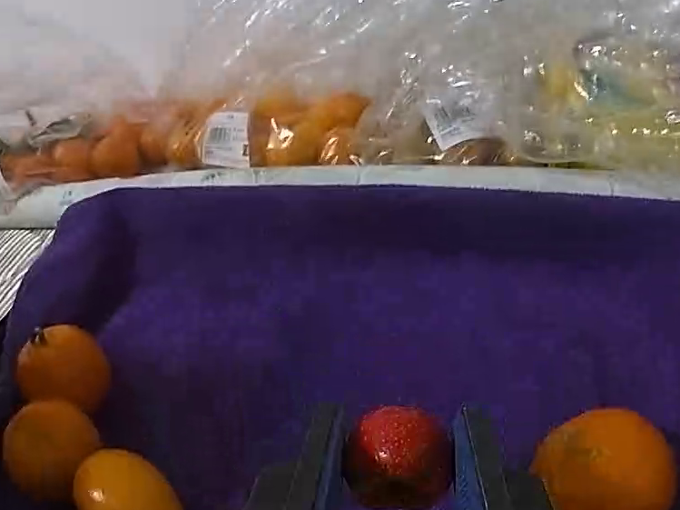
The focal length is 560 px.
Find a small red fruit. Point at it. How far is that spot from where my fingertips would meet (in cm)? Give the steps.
Where the fingertips would meet: pixel (403, 434), depth ~ 12.9 cm
Small red fruit: pixel (396, 455), depth ~ 10.8 cm
Forward = object depth - fingertip depth = 10.8 - 12.9 = -2.1 cm
Right of the fingertips ~ -0.2 cm
Down from the fingertips ~ -0.2 cm
Total distance = sqrt(forward**2 + right**2 + down**2) = sqrt((-2.1)**2 + (-0.2)**2 + (-0.2)**2) = 2.1 cm
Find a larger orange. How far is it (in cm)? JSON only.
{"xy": [606, 472], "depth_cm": 13.0}
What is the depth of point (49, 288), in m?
0.25
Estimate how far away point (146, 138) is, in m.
0.41
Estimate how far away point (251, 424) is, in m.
0.20
